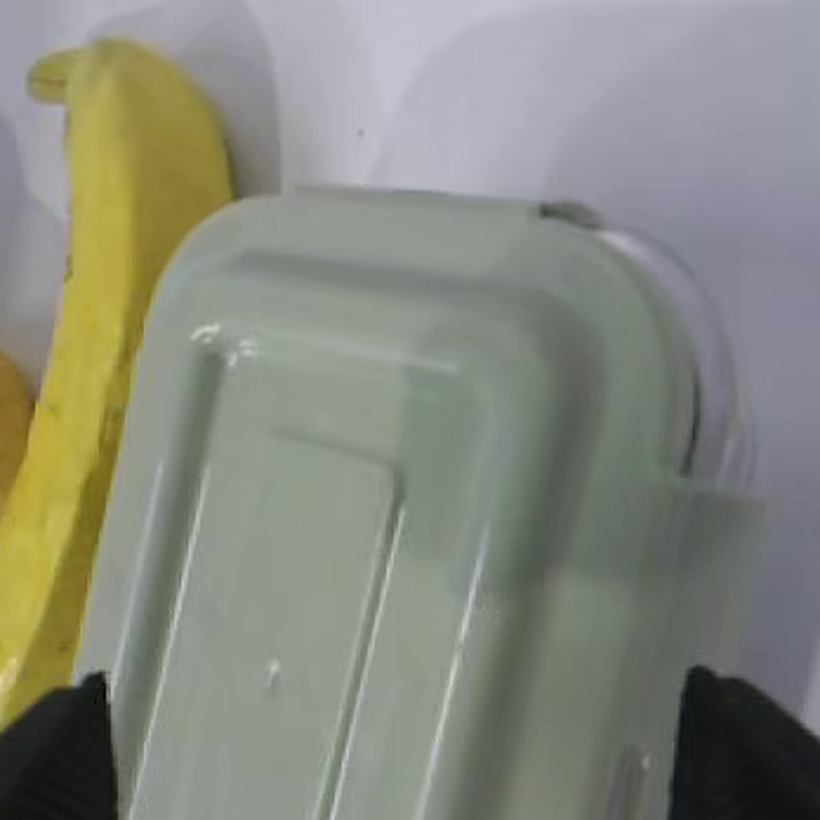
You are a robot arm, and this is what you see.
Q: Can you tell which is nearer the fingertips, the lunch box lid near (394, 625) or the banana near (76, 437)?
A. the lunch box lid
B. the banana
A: A. the lunch box lid
